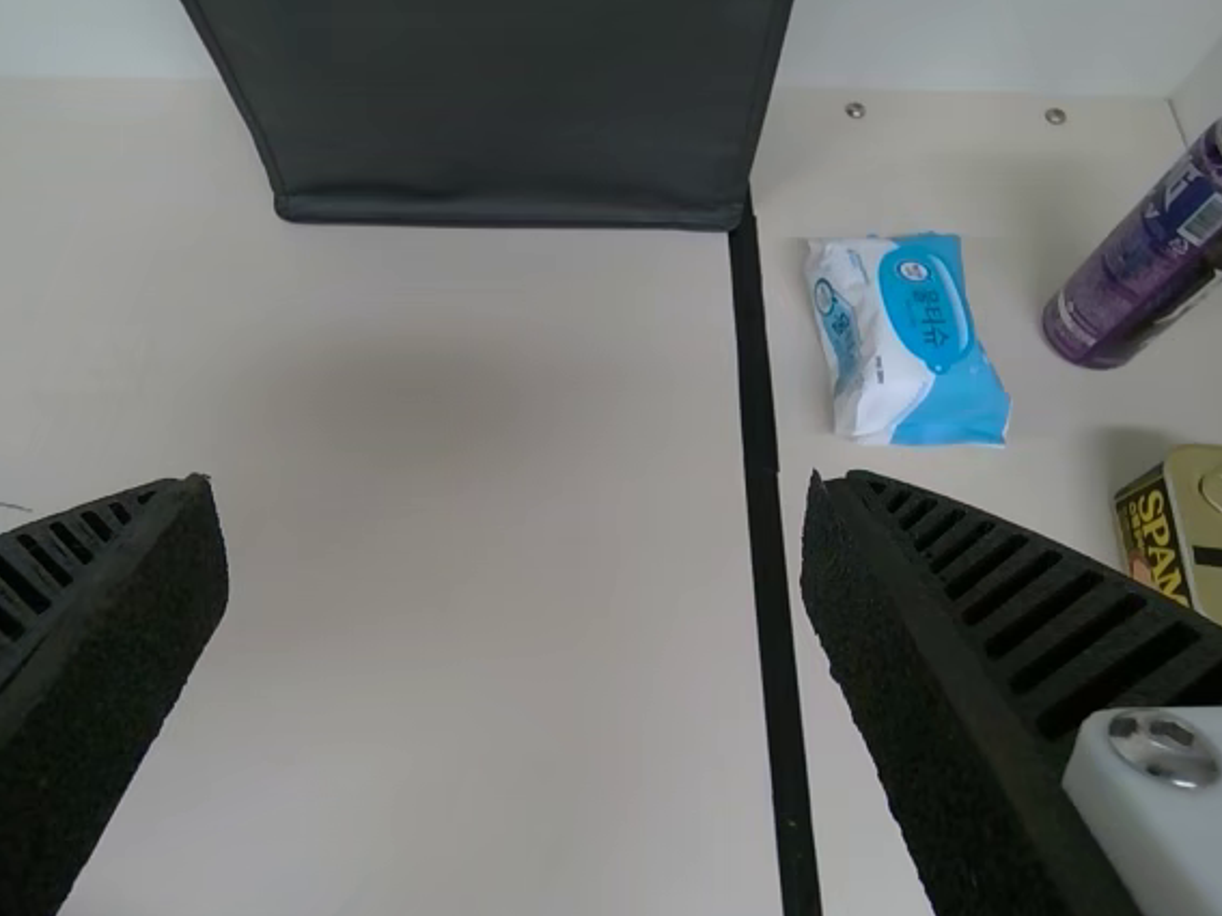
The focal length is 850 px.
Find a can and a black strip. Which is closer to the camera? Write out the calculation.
Can: pixel (1192, 229), depth ≈ 39.8 cm
Black strip: pixel (748, 294), depth ≈ 51.9 cm
Depths: 39.8 < 51.9
Closer to the camera: can
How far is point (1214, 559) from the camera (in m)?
0.405
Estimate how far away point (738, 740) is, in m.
0.409
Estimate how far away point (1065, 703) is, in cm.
7.1
